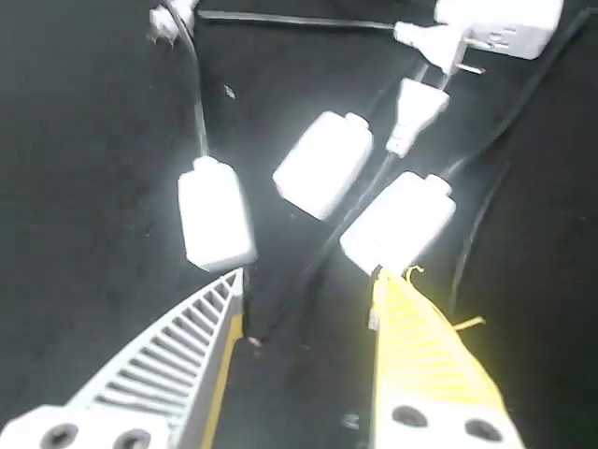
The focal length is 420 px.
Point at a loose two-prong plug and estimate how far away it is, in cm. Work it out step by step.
Position in the image: (411, 105)
Opposite edges: (394, 151), (428, 86)
Size in the image = √((428 − 394)² + (151 − 86)²) = 73 px
Physical size ≈ 3.7 cm
Depth = focal length × physical size ÷ size in the image = 420 × 3.7 ÷ 73 = 21.3 cm
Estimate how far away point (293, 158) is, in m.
0.206
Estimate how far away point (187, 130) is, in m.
0.257
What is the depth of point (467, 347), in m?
0.185
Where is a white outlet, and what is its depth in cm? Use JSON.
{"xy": [501, 21], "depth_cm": 20.7}
